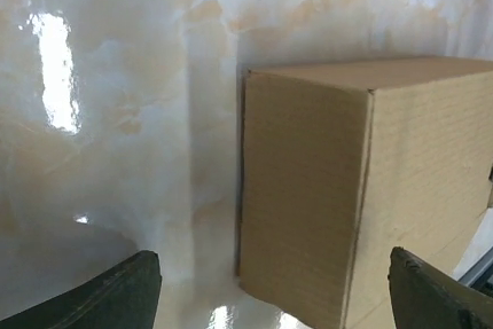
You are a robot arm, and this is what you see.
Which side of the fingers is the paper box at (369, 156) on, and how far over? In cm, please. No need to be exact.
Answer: right 3 cm
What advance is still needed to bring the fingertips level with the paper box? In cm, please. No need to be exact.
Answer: around 2 cm
